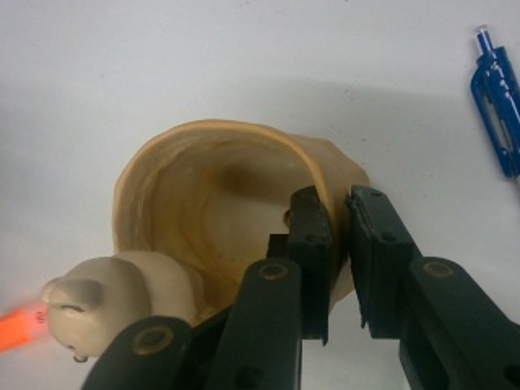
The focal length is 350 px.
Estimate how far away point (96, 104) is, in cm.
22.1
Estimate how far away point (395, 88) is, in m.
0.16
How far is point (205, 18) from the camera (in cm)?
19.1
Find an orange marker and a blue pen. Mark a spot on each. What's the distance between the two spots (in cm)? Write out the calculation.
Orange marker: at (20, 327), depth ≈ 23.6 cm
Blue pen: at (496, 90), depth ≈ 13.5 cm
Difference in the image plane ≈ 29.6 cm
Depth difference = 23.6 - 13.5 = 10.1 cm
Straight-line distance = sqrt(difference in the image plane^2 + depth difference^2) = sqrt(29.6^2 + 10.1^2) = 31.3 cm
